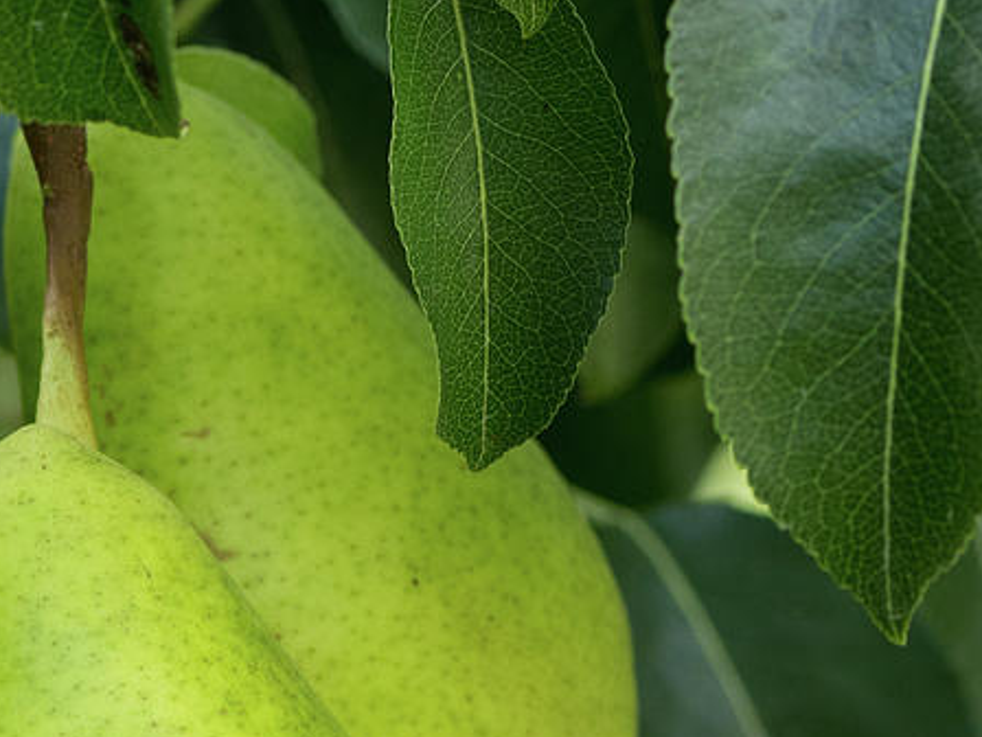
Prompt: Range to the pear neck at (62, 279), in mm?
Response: 409 millimeters.

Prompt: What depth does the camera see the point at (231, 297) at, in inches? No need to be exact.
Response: 17 inches.

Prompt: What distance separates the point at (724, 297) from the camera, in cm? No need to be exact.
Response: 35 centimeters.

